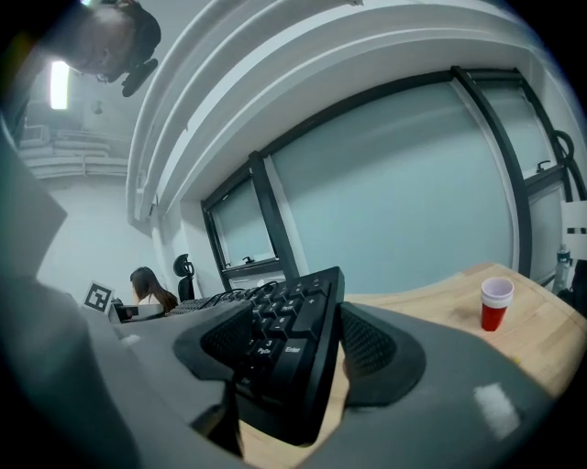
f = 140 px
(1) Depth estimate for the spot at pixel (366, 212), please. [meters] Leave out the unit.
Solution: 0.746
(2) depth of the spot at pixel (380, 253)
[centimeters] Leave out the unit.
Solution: 73.7
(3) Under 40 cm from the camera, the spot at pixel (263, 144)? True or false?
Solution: false
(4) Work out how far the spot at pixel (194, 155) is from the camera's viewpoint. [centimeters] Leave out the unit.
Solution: 92.5
